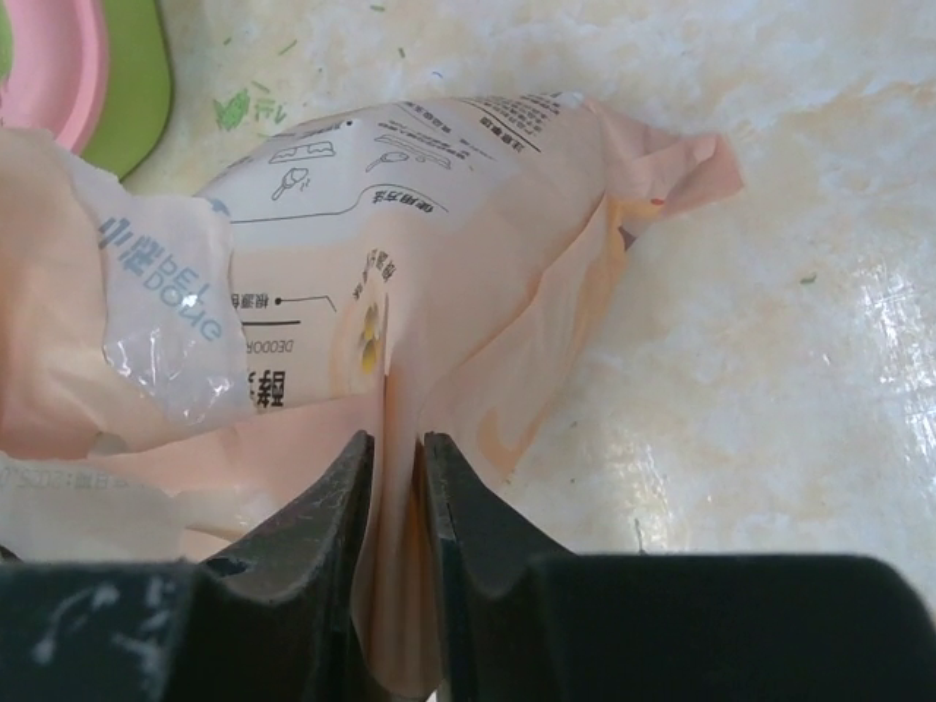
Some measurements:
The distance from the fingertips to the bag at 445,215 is 0.066 metres.
